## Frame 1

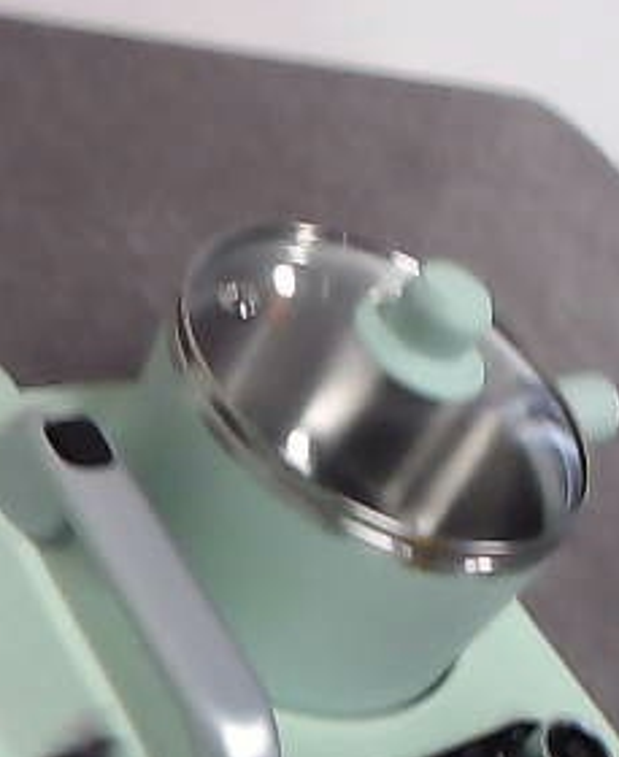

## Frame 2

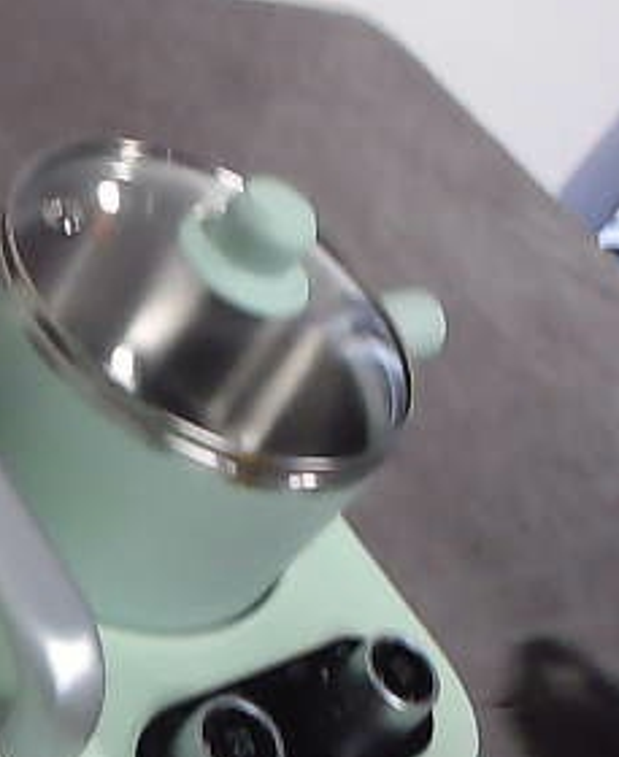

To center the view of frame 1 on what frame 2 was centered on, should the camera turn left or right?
Right.

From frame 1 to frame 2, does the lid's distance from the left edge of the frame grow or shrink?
Shrink.

